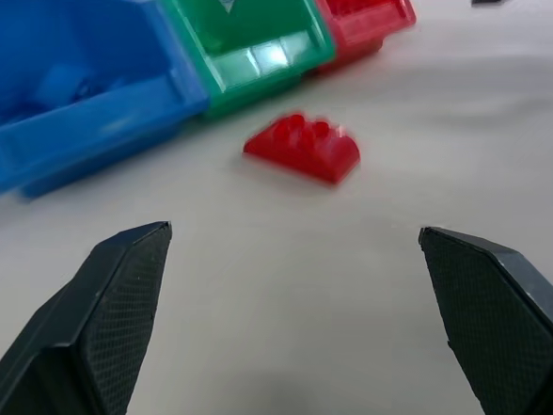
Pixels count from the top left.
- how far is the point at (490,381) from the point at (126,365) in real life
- Around 70 mm, point to point.
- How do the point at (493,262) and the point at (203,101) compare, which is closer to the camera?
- Looks like the point at (493,262).
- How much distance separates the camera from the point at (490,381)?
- The point at (490,381) sits about 71 mm away.
